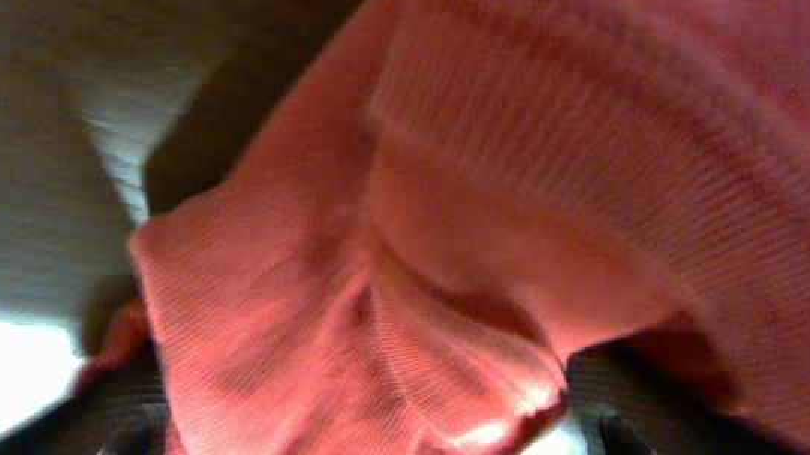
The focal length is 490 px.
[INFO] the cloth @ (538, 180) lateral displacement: right by 2.4 centimetres
